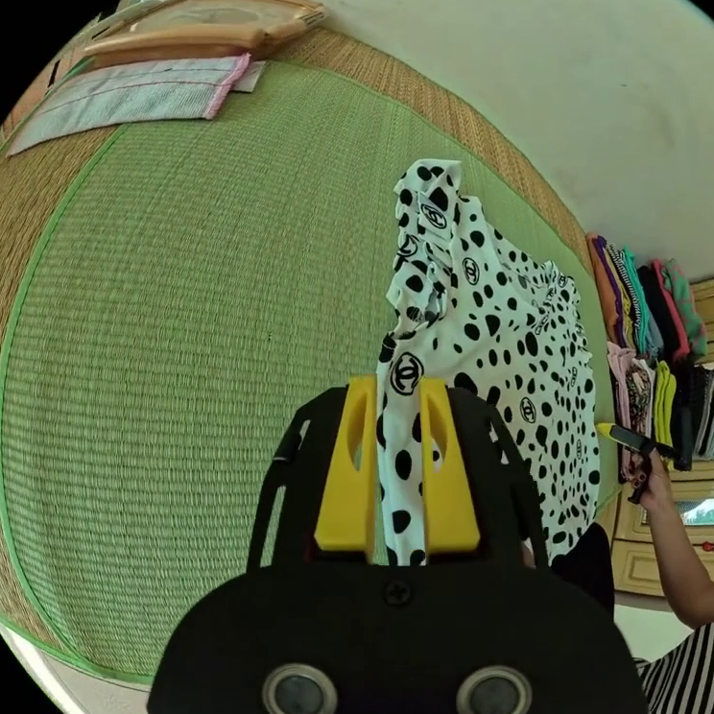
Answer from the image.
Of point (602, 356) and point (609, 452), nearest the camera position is point (609, 452).
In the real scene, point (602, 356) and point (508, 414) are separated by 64 cm, point to point.
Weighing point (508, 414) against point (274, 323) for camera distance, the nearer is point (274, 323).
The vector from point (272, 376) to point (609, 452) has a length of 92 cm.
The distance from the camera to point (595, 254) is 75 cm.
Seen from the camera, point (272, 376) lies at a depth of 21 cm.
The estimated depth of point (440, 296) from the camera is 29 cm.
